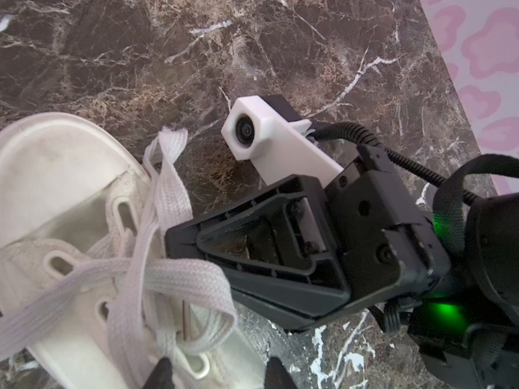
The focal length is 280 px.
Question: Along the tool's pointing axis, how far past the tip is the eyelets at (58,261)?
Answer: 47 mm

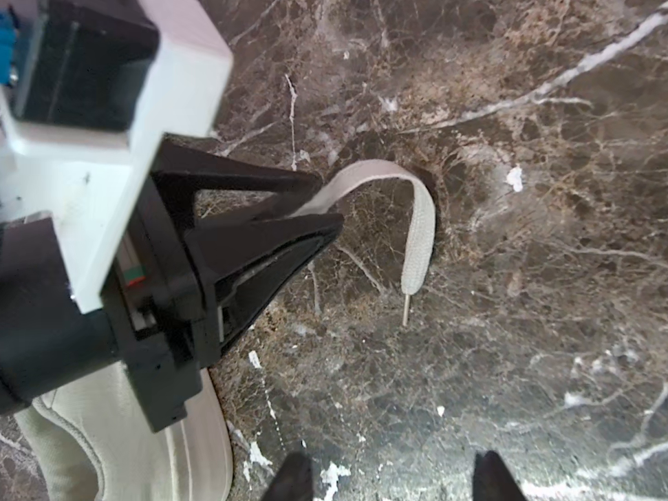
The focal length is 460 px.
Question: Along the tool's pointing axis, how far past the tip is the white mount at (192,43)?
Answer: 55 mm

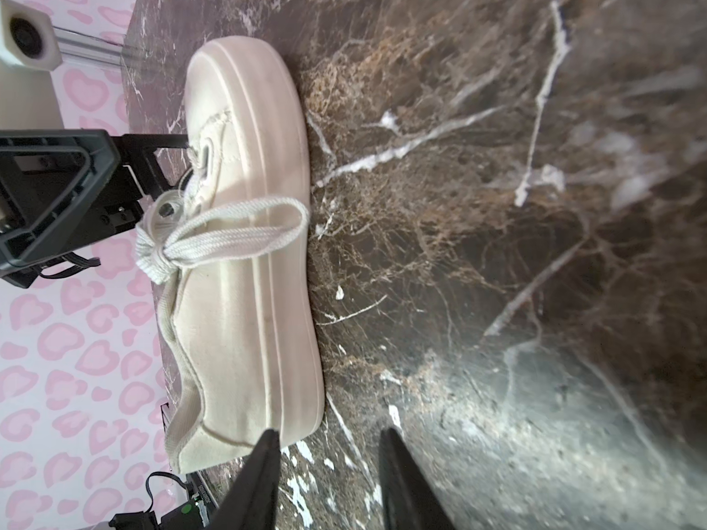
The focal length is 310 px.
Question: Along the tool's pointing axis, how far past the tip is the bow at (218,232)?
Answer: 95 mm

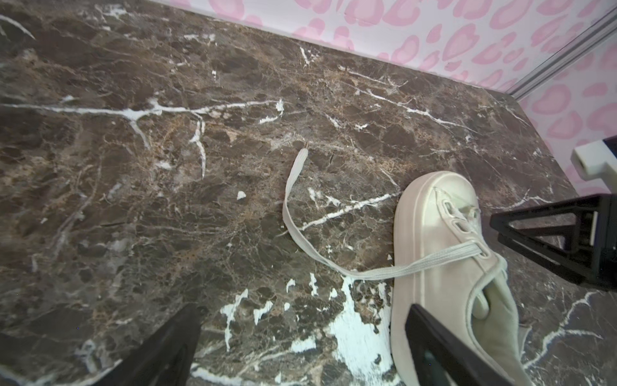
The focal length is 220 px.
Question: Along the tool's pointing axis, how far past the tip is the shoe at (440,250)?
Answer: 103 mm

